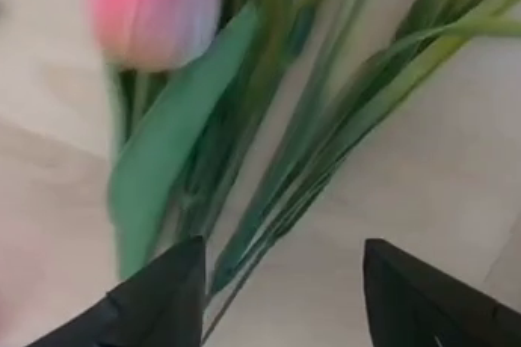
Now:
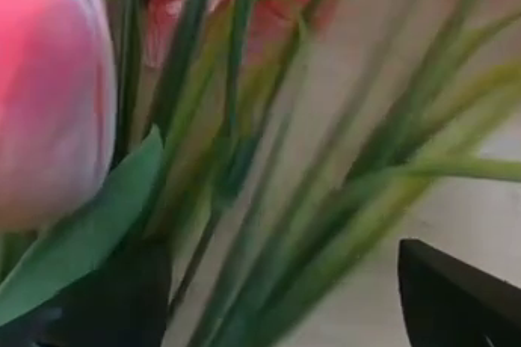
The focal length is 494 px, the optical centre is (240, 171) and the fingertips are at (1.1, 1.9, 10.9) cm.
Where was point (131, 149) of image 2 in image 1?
[234, 14]
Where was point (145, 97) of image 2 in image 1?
out of view
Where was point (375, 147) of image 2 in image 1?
[419, 9]
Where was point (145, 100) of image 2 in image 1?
out of view
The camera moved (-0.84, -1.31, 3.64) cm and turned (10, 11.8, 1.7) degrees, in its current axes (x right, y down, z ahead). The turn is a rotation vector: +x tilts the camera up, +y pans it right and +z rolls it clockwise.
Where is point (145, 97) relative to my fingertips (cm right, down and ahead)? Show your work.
Same point in image 1: out of view, so can't triangulate
Depth ≈ 10.4 cm
Right of the camera = (x − centre x) × depth / focal length = (145 − 240) × 10.4 / 494 = -2.0 cm
Down from the camera = (y − centre y) × depth / focal length = (97 − 171) × 10.4 / 494 = -1.6 cm
From the fingertips = (right, down, depth) − fingertips = (-2.0, -1.6, 10.4) − (1.1, 1.9, 10.9) = (-3.1, -3.5, -0.5) cm
Is that point where the fingertips would close? no
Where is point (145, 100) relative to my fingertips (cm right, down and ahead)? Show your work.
Same point in image 1: out of view, so can't triangulate
Depth ≈ 10.4 cm
Right of the camera = (x − centre x) × depth / focal length = (145 − 240) × 10.4 / 494 = -2.0 cm
Down from the camera = (y − centre y) × depth / focal length = (100 − 171) × 10.4 / 494 = -1.5 cm
From the fingertips = (right, down, depth) − fingertips = (-2.0, -1.5, 10.4) − (1.1, 1.9, 10.9) = (-3.1, -3.4, -0.5) cm
Is that point where the fingertips would close? no
